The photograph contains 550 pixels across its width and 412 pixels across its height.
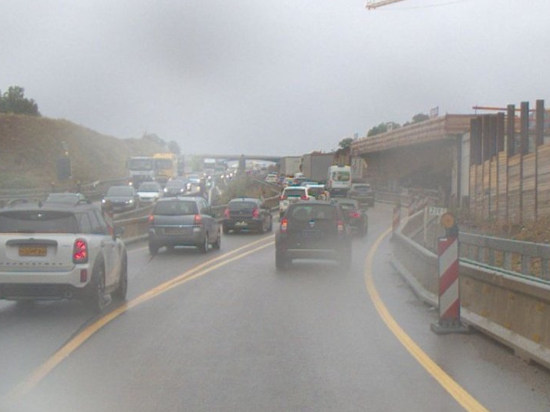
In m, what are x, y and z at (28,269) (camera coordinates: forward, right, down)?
(17.01, -3.37, 0.83)

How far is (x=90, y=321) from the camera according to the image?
1716 cm

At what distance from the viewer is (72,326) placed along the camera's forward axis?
55.9ft

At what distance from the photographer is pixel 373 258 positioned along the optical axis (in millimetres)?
16562

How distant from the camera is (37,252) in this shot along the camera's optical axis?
17.1 m

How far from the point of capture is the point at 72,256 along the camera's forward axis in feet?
56.3

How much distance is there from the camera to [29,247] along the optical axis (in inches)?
669

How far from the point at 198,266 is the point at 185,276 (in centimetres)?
352

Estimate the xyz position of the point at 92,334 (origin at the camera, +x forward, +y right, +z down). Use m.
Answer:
(15.25, -2.23, 1.51)

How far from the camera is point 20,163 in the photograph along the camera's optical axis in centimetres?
1710

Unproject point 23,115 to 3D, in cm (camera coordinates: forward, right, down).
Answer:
(1704, -345, -119)

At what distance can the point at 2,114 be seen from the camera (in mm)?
17056

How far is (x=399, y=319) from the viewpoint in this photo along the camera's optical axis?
1649 cm
